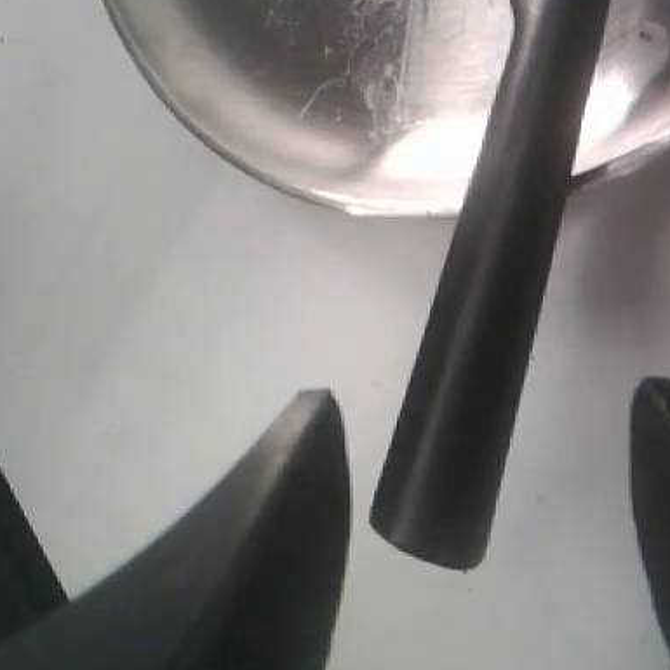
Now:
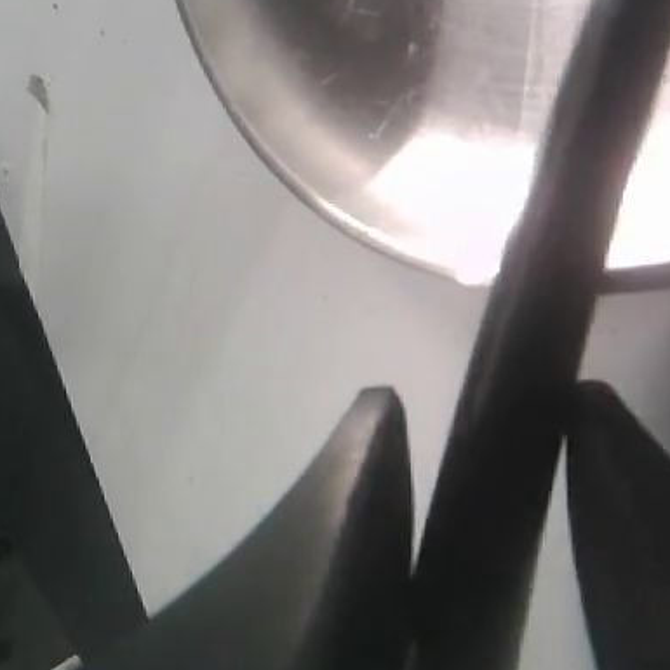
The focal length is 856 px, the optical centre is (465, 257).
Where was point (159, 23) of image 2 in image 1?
[67, 31]
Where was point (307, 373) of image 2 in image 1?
[227, 323]
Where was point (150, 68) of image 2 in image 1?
[57, 71]
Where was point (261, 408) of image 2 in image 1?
[181, 359]
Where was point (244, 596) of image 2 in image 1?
on the gripper
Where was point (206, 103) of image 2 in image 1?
[120, 101]
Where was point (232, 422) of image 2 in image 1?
[150, 377]
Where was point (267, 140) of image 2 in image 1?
[201, 122]
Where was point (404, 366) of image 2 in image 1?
[321, 304]
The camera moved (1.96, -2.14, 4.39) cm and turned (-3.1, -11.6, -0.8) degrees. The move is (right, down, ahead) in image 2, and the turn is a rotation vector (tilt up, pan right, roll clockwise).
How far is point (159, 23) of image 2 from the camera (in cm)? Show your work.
In image 1: (67, 31)
Lens distortion: small
Corrected for the turn = (67, 31) rotated by (3.1, 11.6, 0.8) degrees = (261, -6)
Parallax in x = 261 - 159 = 102 px
Pixels from centre = 261 - 465 = -204 px
Depth = (focal length * move right - pixels from centre * move ahead) / parallax = (856 * 1.96 - (-204) * 4.39) / 102 = (1677.76 - (-895.56)) / 102 = 2573.32 / 102 = 25.2 cm
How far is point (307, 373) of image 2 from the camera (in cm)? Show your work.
In image 1: (227, 323)
Lens distortion: small
Corrected for the turn = (227, 323) rotated by (3.1, 11.6, 0.8) degrees = (406, 273)
Parallax in y = 273 - 373 = -100 px
Pixels from centre = 273 - 257 = 16 px
Depth = (focal length * move down - pixels from centre * move ahead) / parallax = (856 * (-2.14) - 16 * 4.39) / (-100) = (-1831.84 - 70.24) / (-100) = -1902.08 / (-100) = 19.0 cm
